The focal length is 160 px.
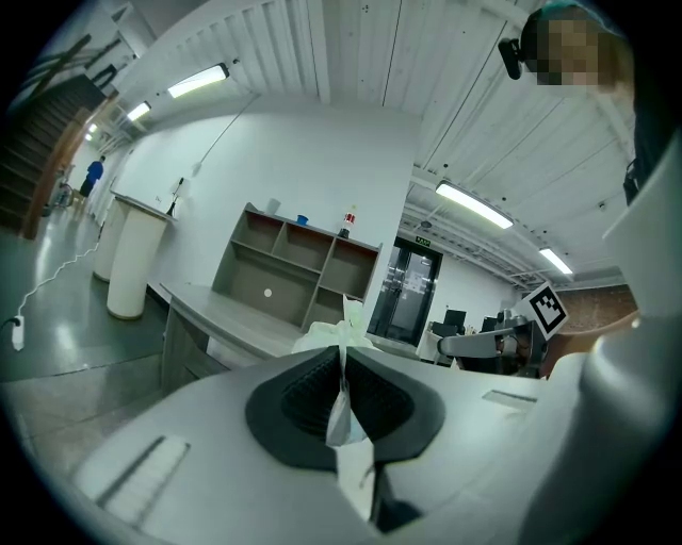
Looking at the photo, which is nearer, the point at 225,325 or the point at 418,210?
the point at 225,325

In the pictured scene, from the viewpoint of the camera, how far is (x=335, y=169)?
1090 mm

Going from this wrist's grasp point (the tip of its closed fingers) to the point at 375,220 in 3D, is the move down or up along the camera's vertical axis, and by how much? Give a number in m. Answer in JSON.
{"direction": "up", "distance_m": 0.377}

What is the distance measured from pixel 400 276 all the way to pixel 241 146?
3563 millimetres

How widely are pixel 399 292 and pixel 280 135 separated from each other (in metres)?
3.452

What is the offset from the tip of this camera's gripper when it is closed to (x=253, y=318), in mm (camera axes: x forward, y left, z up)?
(628, 451, -197)

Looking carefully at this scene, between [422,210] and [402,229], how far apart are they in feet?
2.525

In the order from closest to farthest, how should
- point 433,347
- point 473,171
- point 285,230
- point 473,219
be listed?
point 285,230 < point 473,171 < point 473,219 < point 433,347

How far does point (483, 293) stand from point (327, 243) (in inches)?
181.56

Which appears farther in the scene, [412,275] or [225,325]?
[412,275]

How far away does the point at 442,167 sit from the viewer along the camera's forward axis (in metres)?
1.711

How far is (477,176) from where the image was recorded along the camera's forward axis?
1.538m

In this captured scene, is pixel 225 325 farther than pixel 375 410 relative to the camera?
Yes

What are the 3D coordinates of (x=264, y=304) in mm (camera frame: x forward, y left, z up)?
(945, 477, -224)

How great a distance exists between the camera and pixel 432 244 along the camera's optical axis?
3339 millimetres

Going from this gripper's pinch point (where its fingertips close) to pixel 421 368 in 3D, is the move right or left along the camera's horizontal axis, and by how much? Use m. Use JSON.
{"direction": "right", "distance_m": 0.031}

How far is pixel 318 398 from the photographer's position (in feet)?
0.257

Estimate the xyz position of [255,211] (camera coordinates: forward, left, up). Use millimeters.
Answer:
(897, 528, 362)

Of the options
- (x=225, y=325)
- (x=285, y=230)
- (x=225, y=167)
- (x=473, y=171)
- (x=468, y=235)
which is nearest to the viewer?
(x=225, y=325)

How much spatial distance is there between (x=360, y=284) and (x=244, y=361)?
2.940ft

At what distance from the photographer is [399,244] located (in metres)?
3.638

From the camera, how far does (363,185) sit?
1068 mm

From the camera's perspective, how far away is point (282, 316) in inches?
36.85

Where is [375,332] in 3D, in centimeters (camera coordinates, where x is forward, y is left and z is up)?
(338.6, -77.6, -140.3)

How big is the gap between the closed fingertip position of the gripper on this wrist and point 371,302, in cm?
86.5

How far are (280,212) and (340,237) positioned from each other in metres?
0.498

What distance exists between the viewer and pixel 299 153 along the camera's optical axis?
1119 millimetres
